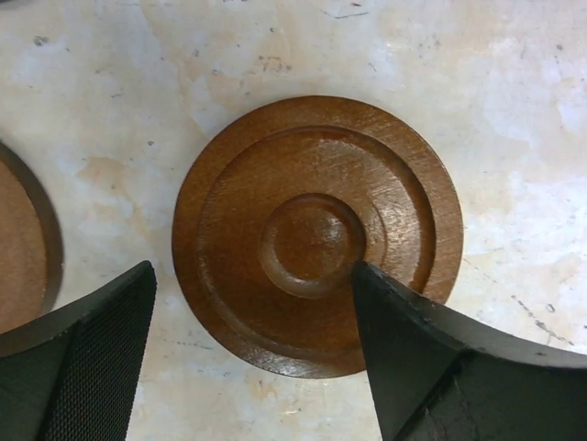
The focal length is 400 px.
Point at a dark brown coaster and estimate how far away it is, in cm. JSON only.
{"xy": [318, 190], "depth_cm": 15.0}
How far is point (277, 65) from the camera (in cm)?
15.1
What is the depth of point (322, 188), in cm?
15.0
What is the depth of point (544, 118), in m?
0.146
